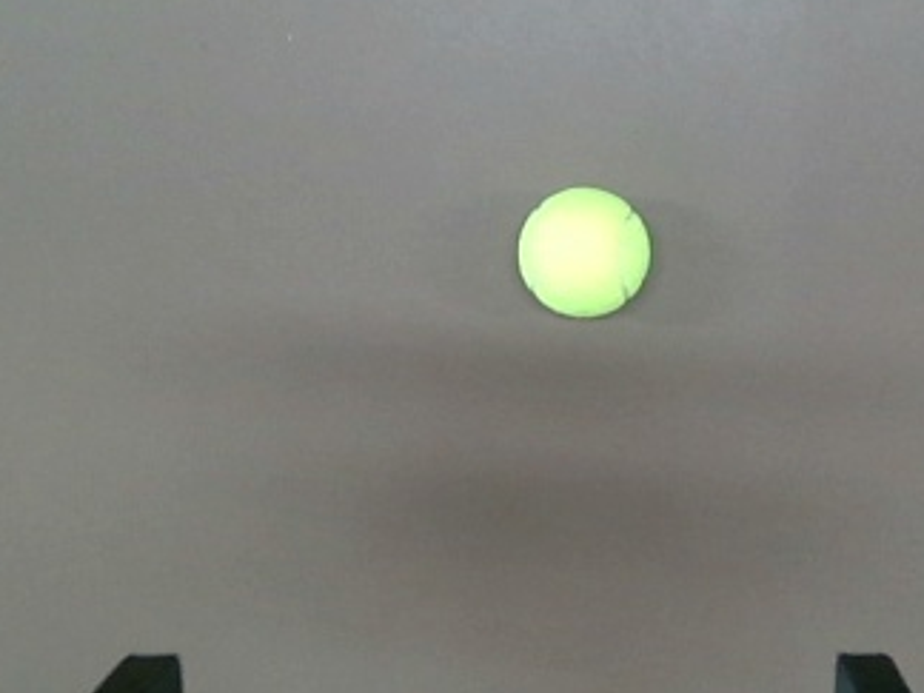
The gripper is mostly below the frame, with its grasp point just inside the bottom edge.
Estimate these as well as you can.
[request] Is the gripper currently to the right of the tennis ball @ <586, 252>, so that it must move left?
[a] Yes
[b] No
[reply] [b] No
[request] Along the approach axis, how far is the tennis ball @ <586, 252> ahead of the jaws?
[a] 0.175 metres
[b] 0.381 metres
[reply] [b] 0.381 metres
